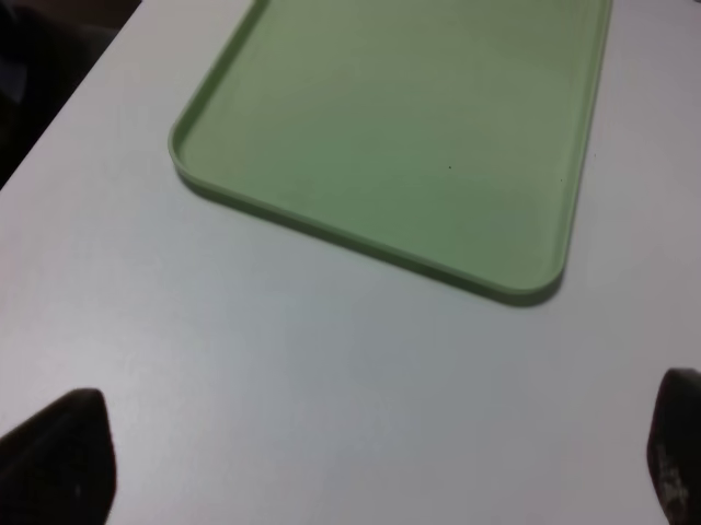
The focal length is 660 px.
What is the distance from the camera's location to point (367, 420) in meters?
0.355

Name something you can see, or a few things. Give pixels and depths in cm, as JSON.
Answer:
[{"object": "tray", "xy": [416, 131], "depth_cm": 45.9}]

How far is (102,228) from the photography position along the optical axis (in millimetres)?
396

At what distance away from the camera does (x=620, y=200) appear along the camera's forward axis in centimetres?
45.2

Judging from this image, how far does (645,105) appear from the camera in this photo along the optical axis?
19.73 inches

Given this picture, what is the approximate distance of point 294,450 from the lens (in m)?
0.343

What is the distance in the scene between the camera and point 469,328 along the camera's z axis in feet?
1.279

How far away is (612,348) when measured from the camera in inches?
15.53

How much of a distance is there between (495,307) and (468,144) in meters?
0.123

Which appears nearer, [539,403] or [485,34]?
[539,403]

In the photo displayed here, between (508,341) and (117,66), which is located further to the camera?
(117,66)

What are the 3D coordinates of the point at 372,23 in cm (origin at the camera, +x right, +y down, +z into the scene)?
(1.8, -17.9, 50.8)

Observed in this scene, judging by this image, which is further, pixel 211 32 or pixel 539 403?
pixel 211 32

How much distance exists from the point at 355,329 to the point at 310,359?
0.032 meters

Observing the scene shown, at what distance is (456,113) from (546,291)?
0.476 feet

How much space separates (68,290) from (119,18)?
289mm

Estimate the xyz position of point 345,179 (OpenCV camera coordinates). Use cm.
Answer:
(-0.2, -5.1, 43.1)

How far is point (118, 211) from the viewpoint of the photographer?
402 millimetres
